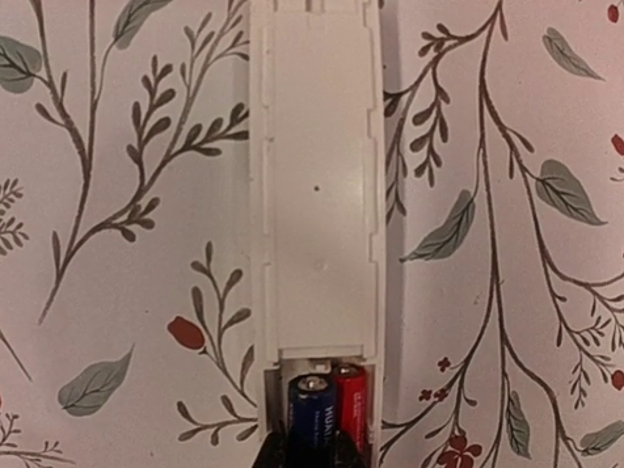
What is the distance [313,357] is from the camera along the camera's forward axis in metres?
0.095

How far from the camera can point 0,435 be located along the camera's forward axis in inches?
4.31

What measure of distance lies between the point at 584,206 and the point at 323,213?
0.090 metres

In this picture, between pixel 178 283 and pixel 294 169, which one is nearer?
pixel 294 169

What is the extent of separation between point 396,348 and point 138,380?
7.2 centimetres

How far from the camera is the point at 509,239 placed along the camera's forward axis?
0.122 meters

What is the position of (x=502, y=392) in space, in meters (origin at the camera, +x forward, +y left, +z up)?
(0.125, -0.059, -0.049)

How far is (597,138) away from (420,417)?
0.343 ft

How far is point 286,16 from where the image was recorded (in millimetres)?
89

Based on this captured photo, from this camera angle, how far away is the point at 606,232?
126 millimetres

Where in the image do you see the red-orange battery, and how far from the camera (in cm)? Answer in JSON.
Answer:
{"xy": [349, 403], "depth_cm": 9.5}

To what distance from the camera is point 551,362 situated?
0.414 ft

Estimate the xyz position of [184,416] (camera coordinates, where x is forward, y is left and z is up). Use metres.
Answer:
(0.115, 0.036, -0.051)

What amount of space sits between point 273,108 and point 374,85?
23 millimetres

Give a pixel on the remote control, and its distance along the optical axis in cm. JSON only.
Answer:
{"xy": [316, 169], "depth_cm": 9.2}

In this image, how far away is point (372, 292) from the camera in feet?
0.312

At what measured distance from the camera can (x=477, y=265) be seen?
12.1 cm

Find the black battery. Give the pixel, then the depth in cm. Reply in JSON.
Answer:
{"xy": [311, 416], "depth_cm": 8.8}
